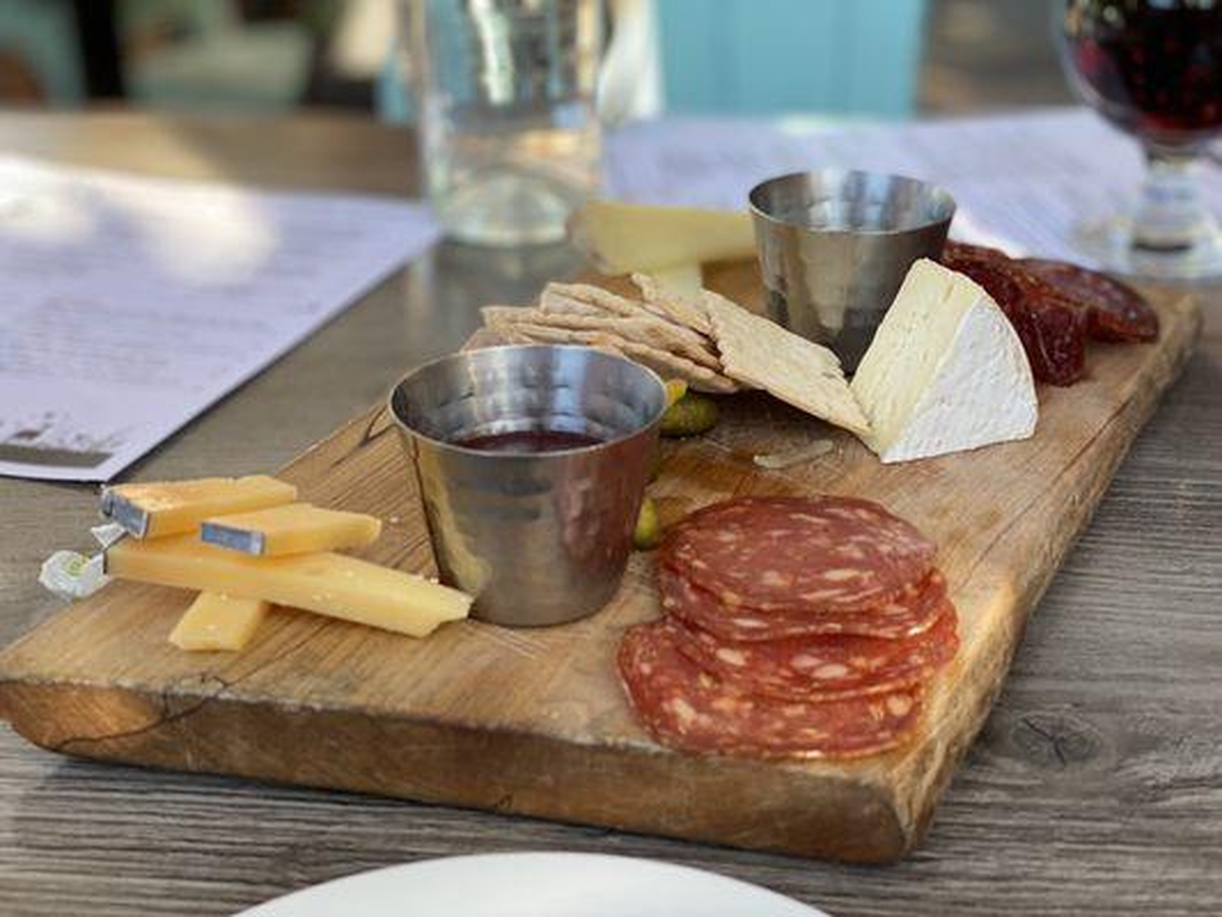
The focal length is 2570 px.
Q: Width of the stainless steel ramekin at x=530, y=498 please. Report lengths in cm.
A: 6.2cm
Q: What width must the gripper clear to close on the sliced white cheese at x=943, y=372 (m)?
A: 0.044m
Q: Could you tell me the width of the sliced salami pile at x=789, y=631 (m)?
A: 0.071m
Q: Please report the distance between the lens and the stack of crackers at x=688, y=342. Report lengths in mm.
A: 663mm
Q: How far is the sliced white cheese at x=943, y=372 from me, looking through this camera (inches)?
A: 25.8in
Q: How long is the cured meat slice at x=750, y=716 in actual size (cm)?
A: 6.0cm
